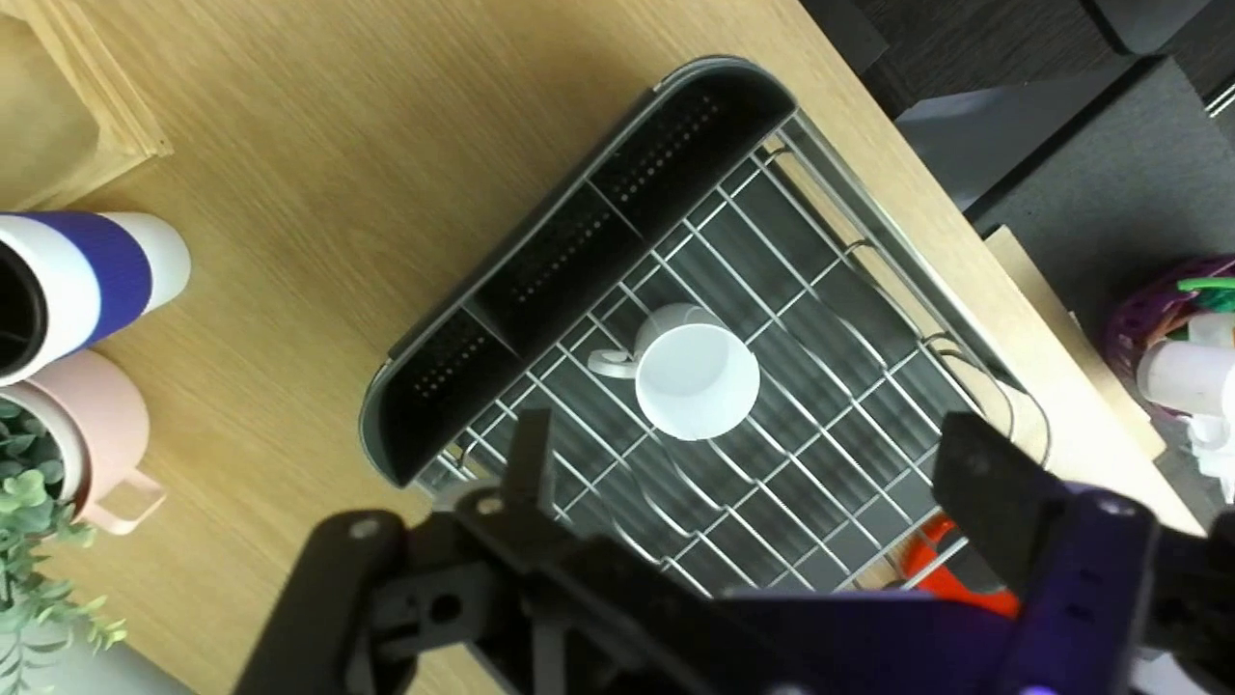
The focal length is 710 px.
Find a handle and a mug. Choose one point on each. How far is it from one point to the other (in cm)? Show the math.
Handle: at (604, 363), depth ≈ 43.2 cm
Mug: at (696, 381), depth ≈ 43.1 cm
Offset in the image plane ≈ 5.7 cm
Depth offset = 43.2 - 43.1 = 0.1 cm
Total distance = √(offset in the image plane² + depth offset²) = √(5.7² + 0.1²) = 5.7 cm
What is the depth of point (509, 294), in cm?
48.8
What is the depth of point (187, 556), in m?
0.57
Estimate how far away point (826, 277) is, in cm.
50.3
